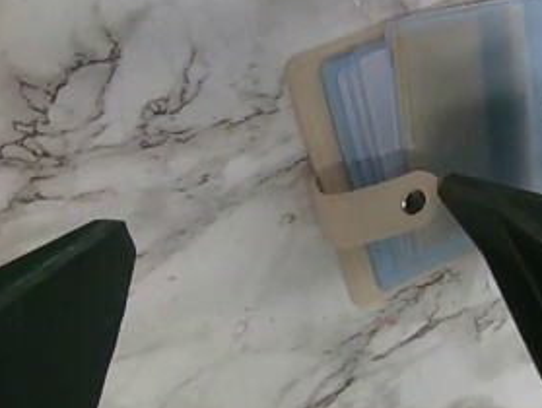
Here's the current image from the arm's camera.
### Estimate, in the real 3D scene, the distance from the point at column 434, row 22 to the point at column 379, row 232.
7.9 cm.

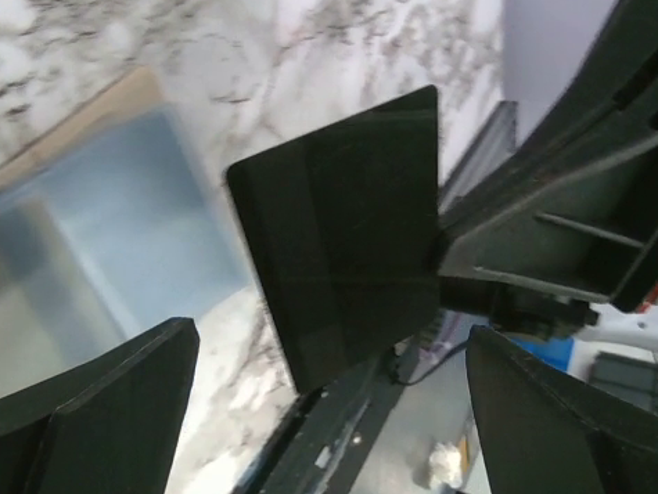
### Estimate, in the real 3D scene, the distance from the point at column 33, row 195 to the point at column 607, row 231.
18.4 cm.

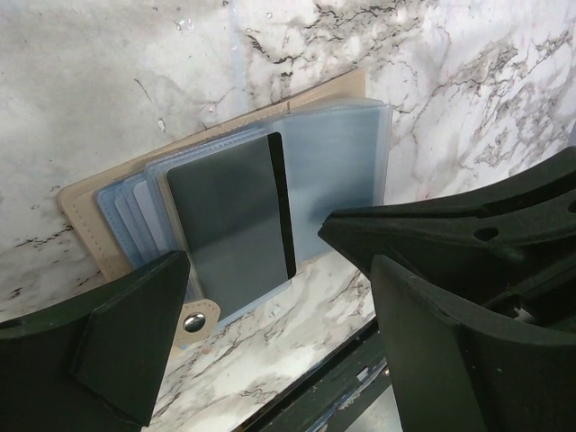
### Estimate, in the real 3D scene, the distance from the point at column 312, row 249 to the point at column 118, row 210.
11.3 cm.

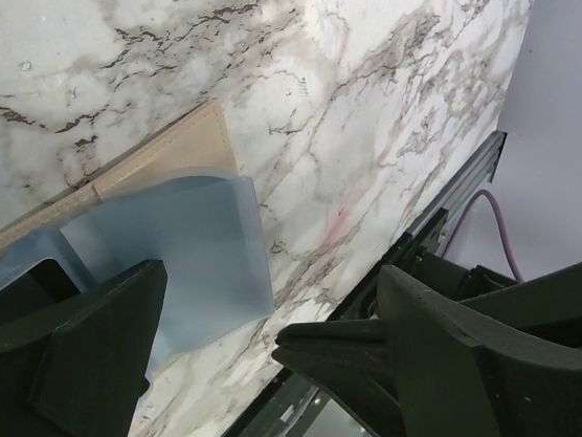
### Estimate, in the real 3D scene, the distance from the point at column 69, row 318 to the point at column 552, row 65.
63.4 cm.

